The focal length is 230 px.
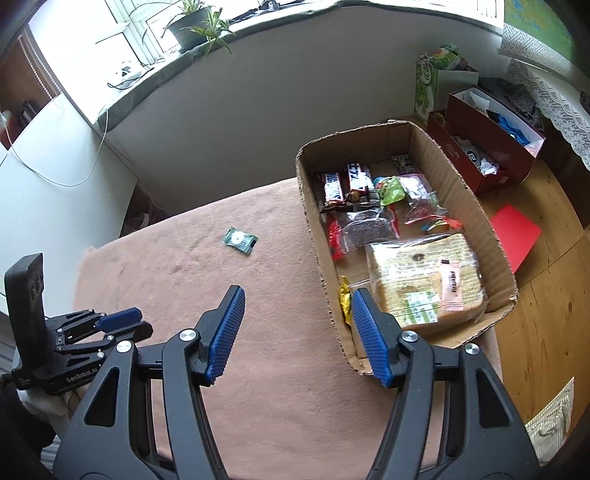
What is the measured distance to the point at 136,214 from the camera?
2.695 ft

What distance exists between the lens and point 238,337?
0.24 m

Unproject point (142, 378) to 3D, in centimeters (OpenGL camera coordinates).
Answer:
(-5.8, -5.5, -5.8)

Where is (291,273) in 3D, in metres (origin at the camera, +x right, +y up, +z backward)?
(-0.006, -0.047, -0.264)

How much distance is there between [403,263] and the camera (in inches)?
7.74

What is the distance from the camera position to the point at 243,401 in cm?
19.9

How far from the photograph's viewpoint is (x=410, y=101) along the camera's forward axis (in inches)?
25.54

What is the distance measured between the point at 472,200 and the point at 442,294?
0.343ft

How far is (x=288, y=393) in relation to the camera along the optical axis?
19.6cm

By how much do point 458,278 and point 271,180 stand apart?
83.1 cm

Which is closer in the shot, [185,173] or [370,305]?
[370,305]

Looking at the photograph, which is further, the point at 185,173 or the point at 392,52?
the point at 185,173

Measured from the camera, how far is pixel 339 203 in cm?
25.9

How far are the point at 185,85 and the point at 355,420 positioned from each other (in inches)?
31.41

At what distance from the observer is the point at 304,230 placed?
0.938 ft

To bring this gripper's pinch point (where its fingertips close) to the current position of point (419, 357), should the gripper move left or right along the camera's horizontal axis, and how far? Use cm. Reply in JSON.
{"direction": "right", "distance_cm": 4.2}

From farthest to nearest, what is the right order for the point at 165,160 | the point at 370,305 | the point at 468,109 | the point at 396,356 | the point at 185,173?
the point at 185,173 > the point at 165,160 > the point at 468,109 > the point at 370,305 > the point at 396,356

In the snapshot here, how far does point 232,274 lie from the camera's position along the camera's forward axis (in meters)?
0.28

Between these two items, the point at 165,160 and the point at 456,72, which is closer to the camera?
the point at 456,72

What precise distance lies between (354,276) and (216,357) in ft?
0.63

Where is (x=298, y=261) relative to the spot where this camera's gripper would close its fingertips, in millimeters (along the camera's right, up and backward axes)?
(2, 3, -139)

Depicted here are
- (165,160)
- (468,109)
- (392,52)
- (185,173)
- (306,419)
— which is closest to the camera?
(306,419)

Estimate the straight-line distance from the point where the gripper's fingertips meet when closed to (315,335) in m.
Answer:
0.12

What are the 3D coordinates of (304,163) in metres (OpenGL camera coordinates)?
(0.011, 0.091, -0.284)

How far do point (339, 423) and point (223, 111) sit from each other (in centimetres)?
77.1

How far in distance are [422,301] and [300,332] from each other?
0.13m

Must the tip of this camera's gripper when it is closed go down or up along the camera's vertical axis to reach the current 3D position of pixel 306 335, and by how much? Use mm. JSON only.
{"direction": "down", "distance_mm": 72}
